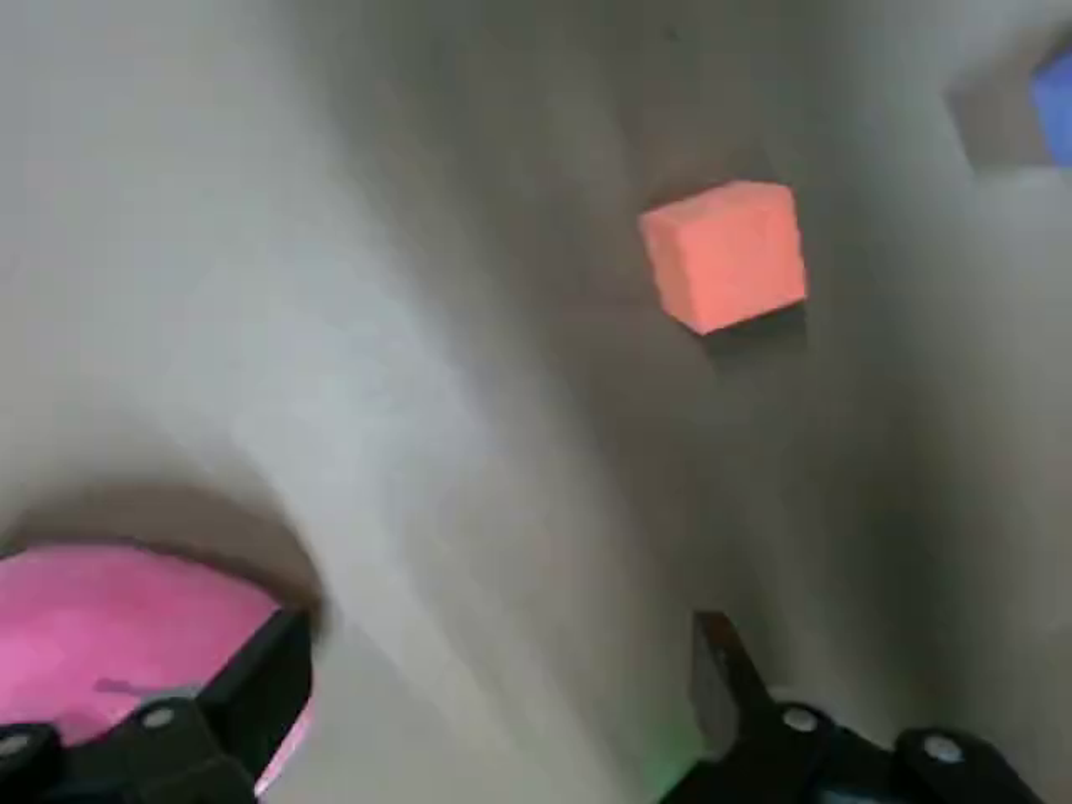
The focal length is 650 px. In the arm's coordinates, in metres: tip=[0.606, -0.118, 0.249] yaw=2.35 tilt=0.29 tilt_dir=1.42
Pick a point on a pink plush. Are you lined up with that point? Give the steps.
Pink plush: at (126, 637)
Spot straight below the gripper: (459, 351)
Gap right in the picture ≈ -0.170 m
Gap up in the picture ≈ -0.109 m
Picture right, in the arm's axes = (cos(yaw), sin(yaw)) = (cos(2.35), sin(2.35)) = (-0.703, 0.711)
Picture up, in the arm's axes = (-sin(yaw), cos(yaw)) = (-0.711, -0.703)
Move = gap right · picture right + gap up · picture up = -0.170 · (-0.703, 0.711) + (-0.109) · (-0.711, -0.703) = (0.197, -0.044) m
New position = tip + move = (0.606, -0.118) + (0.197, -0.044) = (0.803, -0.162) m
Distance to move = √(0.197² + (-0.044)²) = 0.202 m
Lined up (within 0.02 m)? 0.202 ≥ 0.02, so no
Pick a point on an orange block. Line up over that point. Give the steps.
Orange block: at (724, 255)
Spot straight below the gripper: (459, 351)
Gap right in the picture ≈ 0.135 m
Gap up in the picture ≈ 0.061 m
Picture right, in the arm's axes = (cos(yaw), sin(yaw)) = (cos(2.35), sin(2.35)) = (-0.703, 0.711)
Picture up, in the arm's axes = (-sin(yaw), cos(yaw)) = (-0.711, -0.703)
Move = gap right · picture right + gap up · picture up = 0.135 · (-0.703, 0.711) + 0.061 · (-0.711, -0.703) = (-0.138, 0.053) m
New position = tip + move = (0.606, -0.118) + (-0.138, 0.053) = (0.468, -0.065) m
Distance to move = √((-0.138)² + 0.053²) = 0.148 m
Lined up already (within 0.02 m)? 0.148 ≥ 0.02, so no
